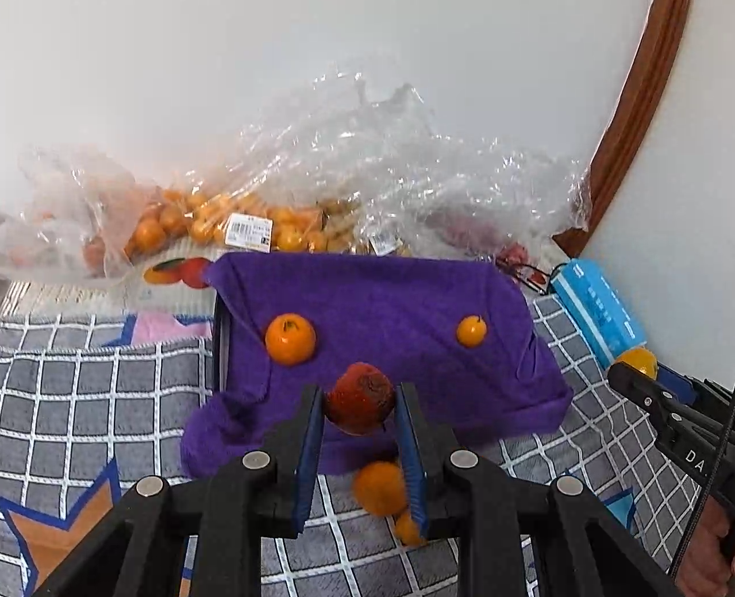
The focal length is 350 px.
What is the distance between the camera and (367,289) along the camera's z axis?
1.266 ft

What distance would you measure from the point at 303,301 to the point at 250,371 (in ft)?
0.324

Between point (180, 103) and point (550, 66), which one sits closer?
point (180, 103)

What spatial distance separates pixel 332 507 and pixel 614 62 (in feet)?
2.549

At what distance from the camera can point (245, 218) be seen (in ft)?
1.231

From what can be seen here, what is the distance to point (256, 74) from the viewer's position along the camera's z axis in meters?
0.342

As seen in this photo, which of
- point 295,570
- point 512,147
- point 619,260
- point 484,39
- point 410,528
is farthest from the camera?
point 619,260

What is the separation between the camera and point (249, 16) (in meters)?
0.286

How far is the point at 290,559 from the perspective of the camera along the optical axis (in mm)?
186

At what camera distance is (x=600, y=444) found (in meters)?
0.301

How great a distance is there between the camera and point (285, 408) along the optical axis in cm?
26.8

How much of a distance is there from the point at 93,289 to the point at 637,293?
2.806 feet

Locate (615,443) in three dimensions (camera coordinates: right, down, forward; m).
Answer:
(0.285, 0.164, 0.307)

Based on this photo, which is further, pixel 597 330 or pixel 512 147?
pixel 597 330

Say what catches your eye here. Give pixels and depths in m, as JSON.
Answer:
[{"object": "dark red fruit", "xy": [361, 404], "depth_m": 0.111}]

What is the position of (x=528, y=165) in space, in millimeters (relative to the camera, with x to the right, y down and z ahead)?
(157, -129, 300)

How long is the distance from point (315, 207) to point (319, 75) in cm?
16.9

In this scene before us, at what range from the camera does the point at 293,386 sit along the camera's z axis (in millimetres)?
285
